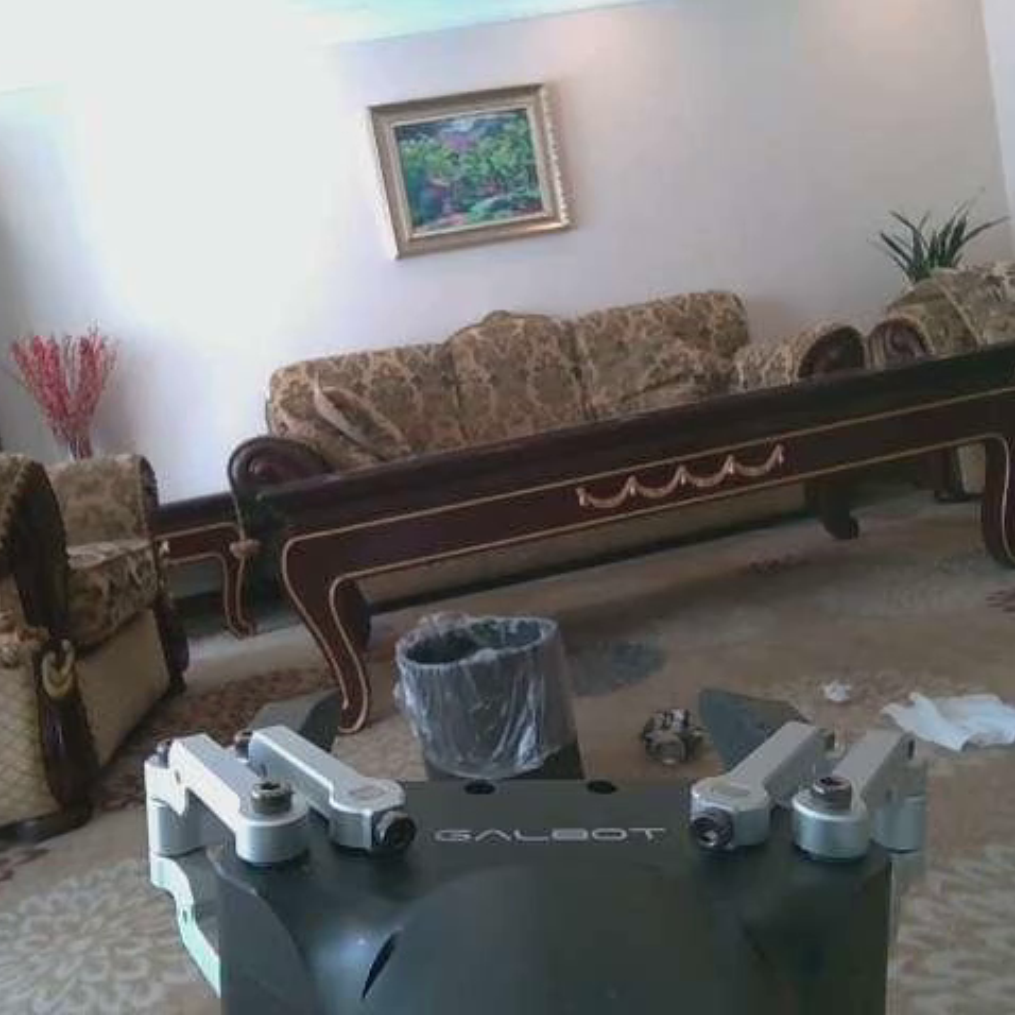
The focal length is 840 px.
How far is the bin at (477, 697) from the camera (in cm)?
110.9
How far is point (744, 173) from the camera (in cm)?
383.3
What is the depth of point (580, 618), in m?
2.233
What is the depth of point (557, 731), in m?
1.066
